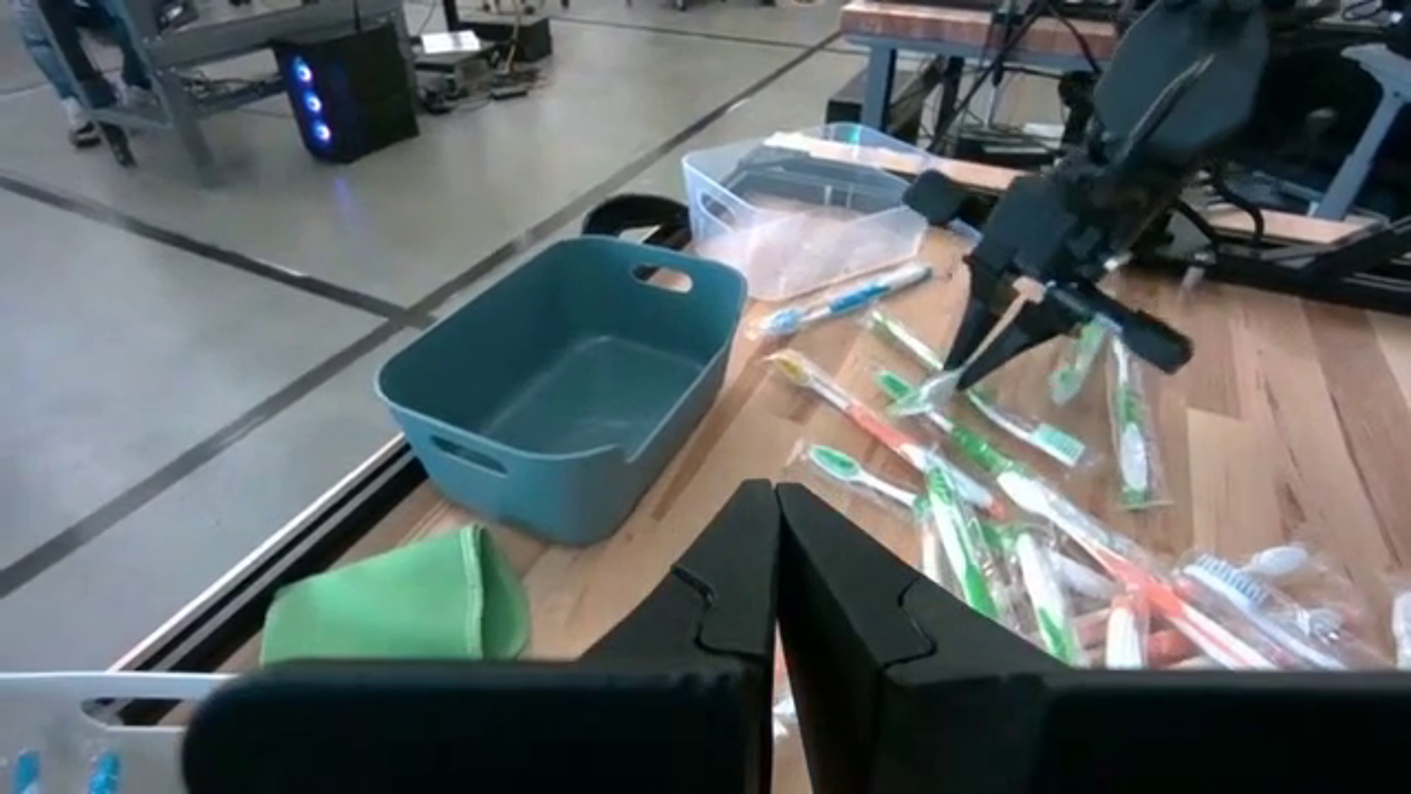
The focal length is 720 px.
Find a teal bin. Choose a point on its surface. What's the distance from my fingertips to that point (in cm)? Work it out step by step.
Where the fingertips would meet: pixel (776, 527), depth ≈ 11.0 cm
Teal bin: pixel (561, 378), depth ≈ 49.4 cm
Ahead = object depth - fingertip depth = 49.4 - 11.0 = 38.4 cm
Right of the fingertips ≈ -11.3 cm
Down from the fingertips ≈ -3.6 cm
Distance = √(ahead² + right² + down²) = √(38.4² + (-11.3)² + (-3.6)²) = 40.2 cm
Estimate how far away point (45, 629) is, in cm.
131.2
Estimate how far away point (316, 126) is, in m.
3.11
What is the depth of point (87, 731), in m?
0.25
